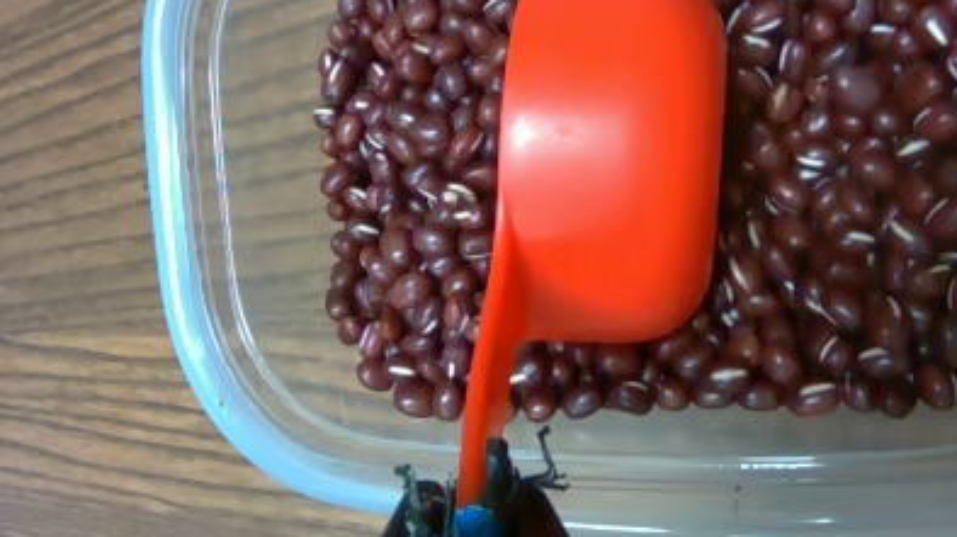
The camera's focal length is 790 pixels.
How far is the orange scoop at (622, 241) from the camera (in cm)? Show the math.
Actual span ≈ 3.1 cm
Edge pixels: (497, 227), (709, 252)
Span in the image = √((709 - 497)² + (252 - 227)²) = 213 px
Distance from the camera = focal length × actual span / span in the image = 790 × 3.1 / 213 = 11.5 cm
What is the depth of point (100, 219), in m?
0.248
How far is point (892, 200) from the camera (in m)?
0.120
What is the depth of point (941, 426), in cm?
15.8
